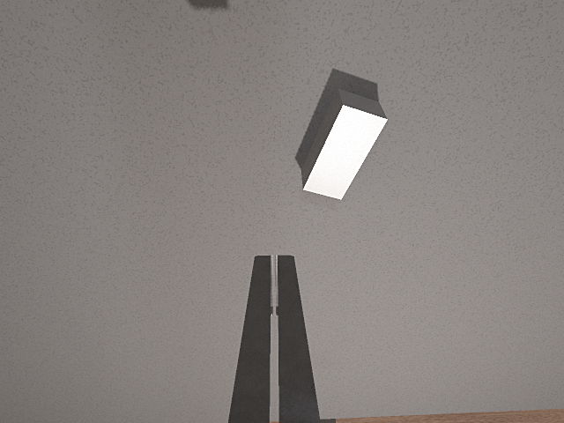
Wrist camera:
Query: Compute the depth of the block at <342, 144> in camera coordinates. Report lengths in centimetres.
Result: 22.0 centimetres
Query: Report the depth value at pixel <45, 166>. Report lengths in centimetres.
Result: 25.6 centimetres
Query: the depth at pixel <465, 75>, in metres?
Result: 0.217 metres
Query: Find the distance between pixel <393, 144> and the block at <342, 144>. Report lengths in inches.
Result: 1.9 inches
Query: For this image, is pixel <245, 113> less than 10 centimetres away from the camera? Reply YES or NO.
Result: NO
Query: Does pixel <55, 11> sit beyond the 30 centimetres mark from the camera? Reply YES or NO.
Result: NO
